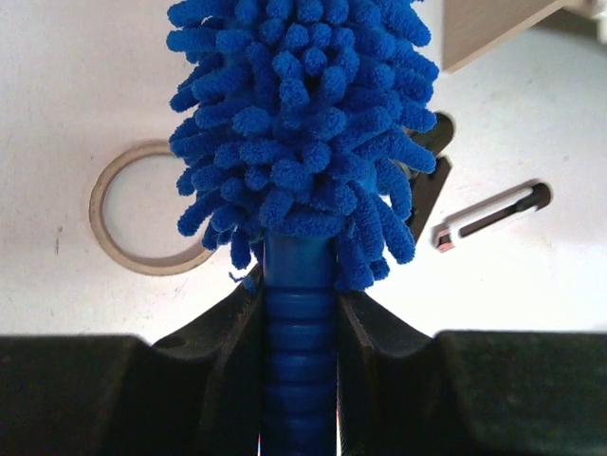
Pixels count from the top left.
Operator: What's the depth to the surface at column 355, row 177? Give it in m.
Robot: 0.108
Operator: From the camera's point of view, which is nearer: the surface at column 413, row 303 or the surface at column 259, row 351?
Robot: surface at column 259, row 351
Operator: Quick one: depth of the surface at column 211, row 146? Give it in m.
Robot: 0.118
